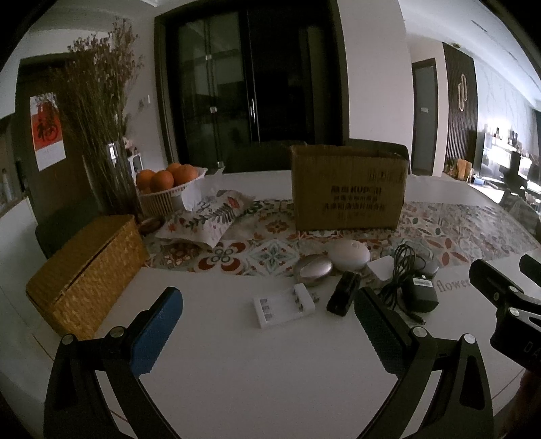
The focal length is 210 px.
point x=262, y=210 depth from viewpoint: 0.51 m
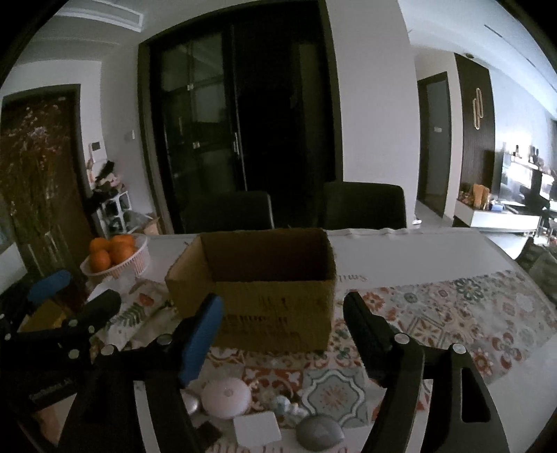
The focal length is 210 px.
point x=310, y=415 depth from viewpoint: 0.21 m
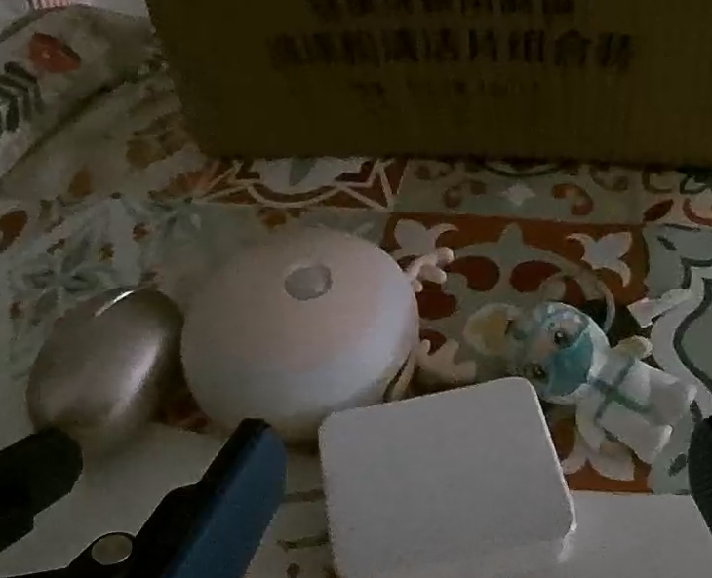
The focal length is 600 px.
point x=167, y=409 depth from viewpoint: 0.18 m
